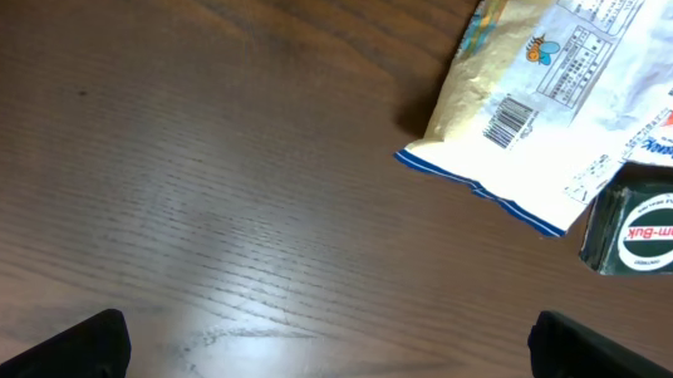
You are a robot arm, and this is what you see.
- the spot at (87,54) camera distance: 21.8 cm
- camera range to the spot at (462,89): 22.4 cm
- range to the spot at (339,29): 23.1 cm
